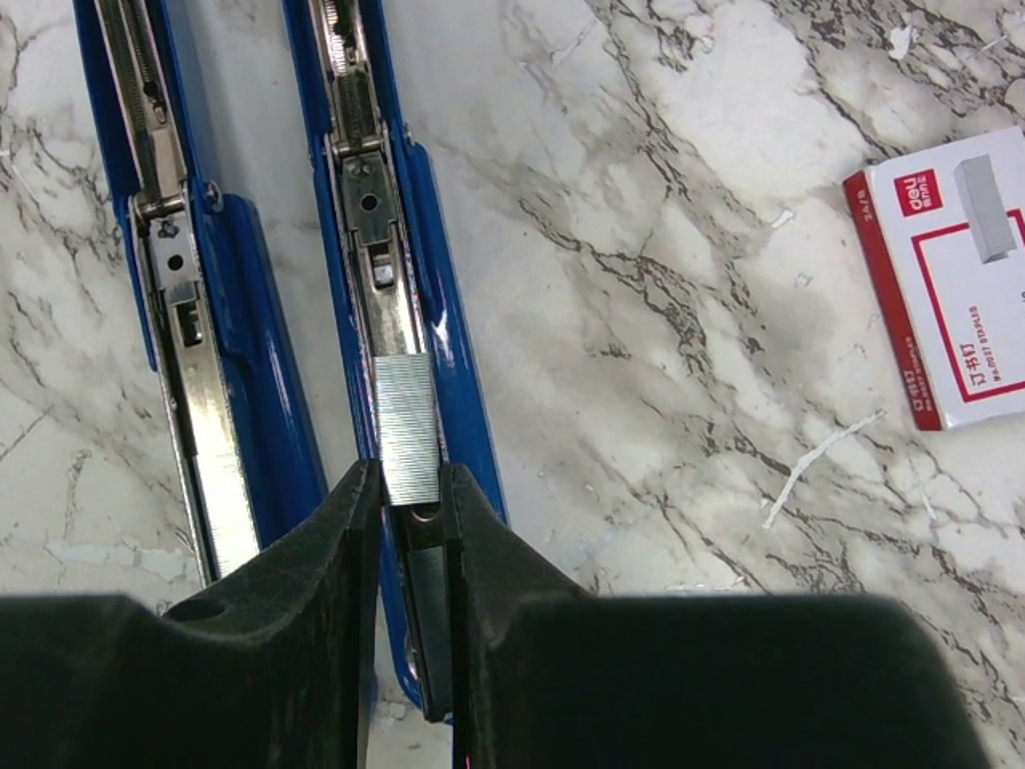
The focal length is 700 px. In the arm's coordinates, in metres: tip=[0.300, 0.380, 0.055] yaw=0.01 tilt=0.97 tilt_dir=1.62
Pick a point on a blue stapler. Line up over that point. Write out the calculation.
Blue stapler: pixel (218, 345)
Where the gripper would land: (417, 476)
Error right in the picture: about -0.047 m
Error up in the picture: about 0.031 m
Picture right, in the arm's axes = (cos(yaw), sin(yaw)) = (cos(0.01), sin(0.01)) = (1.000, 0.010)
Picture up, in the arm's axes = (-sin(yaw), cos(yaw)) = (-0.010, 1.000)
Move = error right * picture right + error up * picture up = -0.047 * (1.000, 0.010) + 0.031 * (-0.010, 1.000) = (-0.047, 0.031) m
Target = tip + move = (0.300, 0.380) + (-0.047, 0.031) = (0.253, 0.411) m
Length of the move = sqrt((-0.047)^2 + 0.031^2) = 0.056 m
Lined up already (within 0.02 m)? 0.056 >= 0.02, so no
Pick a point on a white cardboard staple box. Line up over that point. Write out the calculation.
White cardboard staple box: pixel (948, 207)
Where the gripper would land: (417, 476)
Error right in the picture: about 0.131 m
Error up in the picture: about 0.065 m
Picture right, in the arm's axes = (cos(yaw), sin(yaw)) = (cos(0.01), sin(0.01)) = (1.000, 0.010)
Picture up, in the arm's axes = (-sin(yaw), cos(yaw)) = (-0.010, 1.000)
Move = error right * picture right + error up * picture up = 0.131 * (1.000, 0.010) + 0.065 * (-0.010, 1.000) = (0.130, 0.066) m
Target = tip + move = (0.300, 0.380) + (0.130, 0.066) = (0.430, 0.446) m
Length of the move = sqrt(0.130^2 + 0.066^2) = 0.146 m
Lined up already (within 0.02 m)? 0.146 >= 0.02, so no
